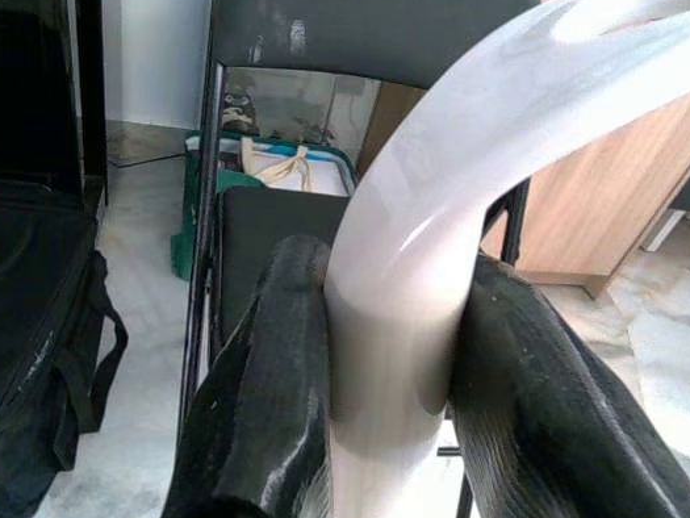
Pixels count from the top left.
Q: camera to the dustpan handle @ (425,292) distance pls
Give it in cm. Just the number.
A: 7
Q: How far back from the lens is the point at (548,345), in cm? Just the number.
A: 7
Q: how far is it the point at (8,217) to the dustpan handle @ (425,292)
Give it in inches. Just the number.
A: 37
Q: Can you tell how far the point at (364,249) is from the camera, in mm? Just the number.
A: 69
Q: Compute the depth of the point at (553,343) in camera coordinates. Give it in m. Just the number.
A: 0.07
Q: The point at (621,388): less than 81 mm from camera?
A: yes
